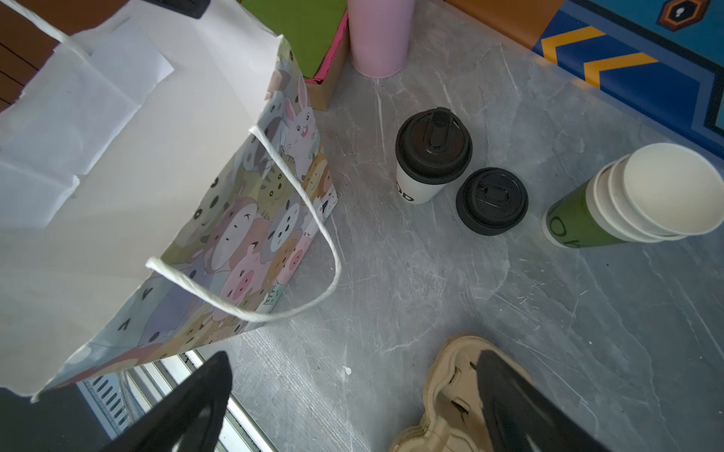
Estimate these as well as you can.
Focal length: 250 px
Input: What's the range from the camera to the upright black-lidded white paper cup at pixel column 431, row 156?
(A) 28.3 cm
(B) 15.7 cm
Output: (A) 28.3 cm
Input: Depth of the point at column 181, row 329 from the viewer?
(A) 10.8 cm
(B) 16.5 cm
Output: (B) 16.5 cm
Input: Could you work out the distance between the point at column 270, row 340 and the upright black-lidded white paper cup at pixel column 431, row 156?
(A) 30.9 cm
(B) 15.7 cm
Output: (A) 30.9 cm
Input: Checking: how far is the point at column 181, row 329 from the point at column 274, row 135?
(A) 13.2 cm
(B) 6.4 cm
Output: (A) 13.2 cm
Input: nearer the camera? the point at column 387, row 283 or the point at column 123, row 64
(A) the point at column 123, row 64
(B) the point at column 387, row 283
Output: (A) the point at column 123, row 64
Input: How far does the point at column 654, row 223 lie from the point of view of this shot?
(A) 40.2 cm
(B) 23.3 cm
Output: (B) 23.3 cm
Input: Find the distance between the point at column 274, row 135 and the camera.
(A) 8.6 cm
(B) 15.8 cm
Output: (B) 15.8 cm
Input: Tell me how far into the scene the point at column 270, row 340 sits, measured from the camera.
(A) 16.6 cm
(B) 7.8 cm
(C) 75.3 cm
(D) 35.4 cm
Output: (D) 35.4 cm
